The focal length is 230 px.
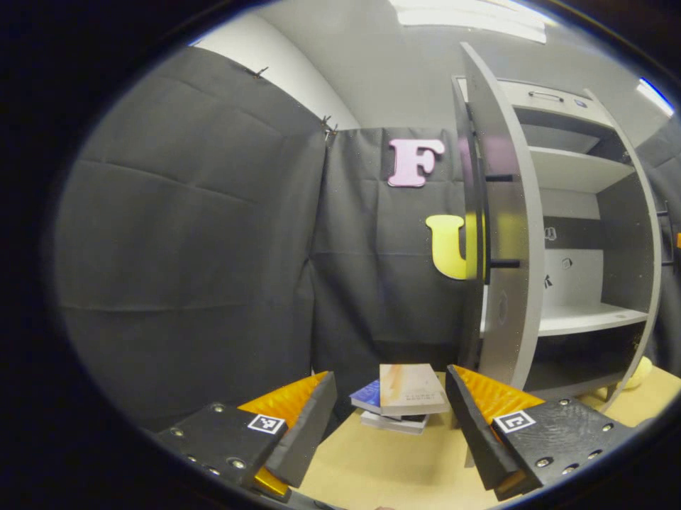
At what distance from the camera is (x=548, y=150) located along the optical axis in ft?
1.034

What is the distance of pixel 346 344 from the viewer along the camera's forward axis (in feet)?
3.175

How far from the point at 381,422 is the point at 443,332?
501mm

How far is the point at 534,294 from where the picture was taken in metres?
0.138

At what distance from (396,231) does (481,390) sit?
0.913m

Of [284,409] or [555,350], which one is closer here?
[284,409]

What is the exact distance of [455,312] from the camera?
0.799 m

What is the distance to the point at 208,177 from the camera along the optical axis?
0.633 m

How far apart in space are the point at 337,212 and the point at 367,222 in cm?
15.4

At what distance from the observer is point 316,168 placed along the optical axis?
1.090m

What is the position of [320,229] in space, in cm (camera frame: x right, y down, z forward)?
(-9.3, -13.2, 105.1)

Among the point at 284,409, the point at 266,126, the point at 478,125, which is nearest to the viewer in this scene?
the point at 284,409

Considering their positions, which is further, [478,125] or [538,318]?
[478,125]

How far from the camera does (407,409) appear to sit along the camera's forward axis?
0.451m

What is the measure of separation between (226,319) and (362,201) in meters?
0.810

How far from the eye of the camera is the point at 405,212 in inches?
38.09

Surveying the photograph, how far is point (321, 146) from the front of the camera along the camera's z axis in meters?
1.136

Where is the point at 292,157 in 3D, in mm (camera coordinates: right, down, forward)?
(-244, -514, 965)

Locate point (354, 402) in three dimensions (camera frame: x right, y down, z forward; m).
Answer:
(0.018, 0.558, 0.607)

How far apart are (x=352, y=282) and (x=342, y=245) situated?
19.1 centimetres

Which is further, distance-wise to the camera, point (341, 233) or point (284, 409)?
point (341, 233)

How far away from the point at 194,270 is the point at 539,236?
2.569ft

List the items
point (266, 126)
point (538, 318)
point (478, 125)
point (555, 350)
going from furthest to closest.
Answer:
point (266, 126), point (555, 350), point (478, 125), point (538, 318)
